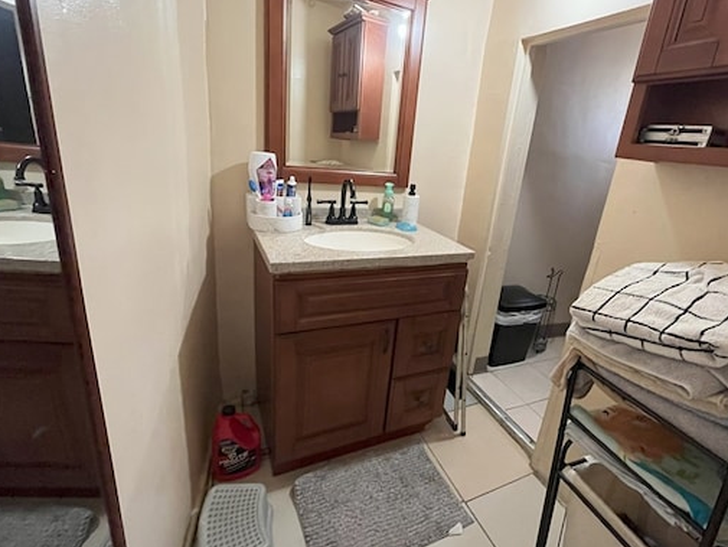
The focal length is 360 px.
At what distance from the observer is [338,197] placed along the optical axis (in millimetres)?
1652

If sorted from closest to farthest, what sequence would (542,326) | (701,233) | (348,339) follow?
(701,233), (348,339), (542,326)

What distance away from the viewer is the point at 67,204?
0.47 metres

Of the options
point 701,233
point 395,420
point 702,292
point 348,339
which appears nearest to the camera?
point 702,292

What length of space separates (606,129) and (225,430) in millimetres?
2499

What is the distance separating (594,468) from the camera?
0.91 m

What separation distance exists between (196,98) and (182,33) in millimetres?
208

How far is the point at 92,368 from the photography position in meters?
0.53

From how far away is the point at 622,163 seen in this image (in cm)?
106

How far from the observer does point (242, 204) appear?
155cm

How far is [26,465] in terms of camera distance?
0.42 m

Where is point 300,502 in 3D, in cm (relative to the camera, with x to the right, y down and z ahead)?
(-21, 81, 133)

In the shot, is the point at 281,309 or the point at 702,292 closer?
the point at 702,292

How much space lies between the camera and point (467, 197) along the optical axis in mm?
1833

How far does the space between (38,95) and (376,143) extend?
4.44 feet

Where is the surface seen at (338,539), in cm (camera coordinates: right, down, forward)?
(-8, 86, 122)

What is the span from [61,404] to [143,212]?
0.40 meters

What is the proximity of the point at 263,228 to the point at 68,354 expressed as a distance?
3.15 ft

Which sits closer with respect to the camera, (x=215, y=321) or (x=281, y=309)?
(x=281, y=309)

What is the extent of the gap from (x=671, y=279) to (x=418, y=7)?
1441mm

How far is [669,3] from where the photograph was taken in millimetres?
726

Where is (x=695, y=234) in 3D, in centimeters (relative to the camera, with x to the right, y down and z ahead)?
(88, -10, 87)
